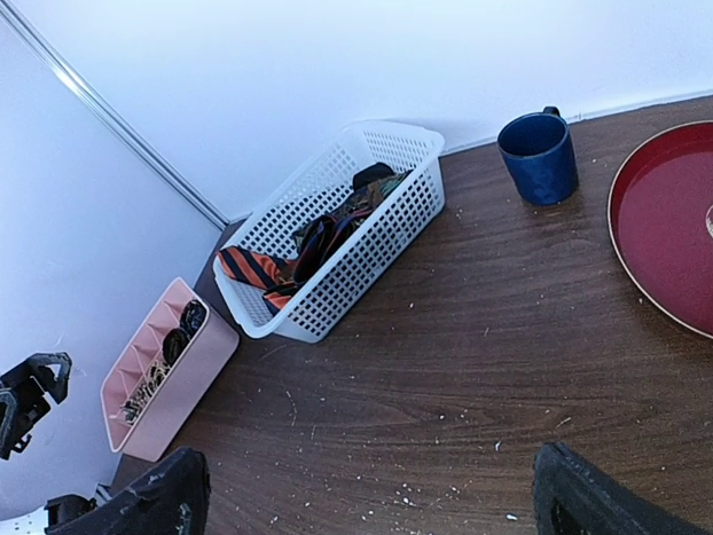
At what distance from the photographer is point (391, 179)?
0.568 metres

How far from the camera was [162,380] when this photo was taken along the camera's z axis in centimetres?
53.5

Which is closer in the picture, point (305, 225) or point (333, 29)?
point (333, 29)

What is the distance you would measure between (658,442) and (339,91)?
646 millimetres

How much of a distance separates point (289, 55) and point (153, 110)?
0.380 metres

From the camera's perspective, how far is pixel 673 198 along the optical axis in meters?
0.335

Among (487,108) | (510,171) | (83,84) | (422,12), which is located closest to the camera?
(510,171)

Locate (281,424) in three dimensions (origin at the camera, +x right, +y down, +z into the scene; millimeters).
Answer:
(-98, 203, 471)

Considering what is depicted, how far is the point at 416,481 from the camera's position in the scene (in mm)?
334

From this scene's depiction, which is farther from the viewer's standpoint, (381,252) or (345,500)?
(381,252)

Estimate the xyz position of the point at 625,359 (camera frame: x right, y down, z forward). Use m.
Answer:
(0.243, 0.083, 0.287)

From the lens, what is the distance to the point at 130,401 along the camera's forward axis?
1.901ft

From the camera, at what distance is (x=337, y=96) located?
2.047 feet

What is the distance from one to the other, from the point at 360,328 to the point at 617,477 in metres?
0.348

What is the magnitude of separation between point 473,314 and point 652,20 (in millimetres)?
486

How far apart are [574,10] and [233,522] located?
817 millimetres

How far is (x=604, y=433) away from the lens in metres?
0.263

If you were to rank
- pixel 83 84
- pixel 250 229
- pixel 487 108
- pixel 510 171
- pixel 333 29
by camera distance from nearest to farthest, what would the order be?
pixel 510 171 → pixel 333 29 → pixel 487 108 → pixel 250 229 → pixel 83 84

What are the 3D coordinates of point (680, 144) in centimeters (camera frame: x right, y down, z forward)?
(40.3, -15.3, 35.0)

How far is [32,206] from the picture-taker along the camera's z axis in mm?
604

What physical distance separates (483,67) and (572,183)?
23.1cm

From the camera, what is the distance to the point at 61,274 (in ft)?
2.129

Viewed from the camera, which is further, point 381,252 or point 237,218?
point 237,218
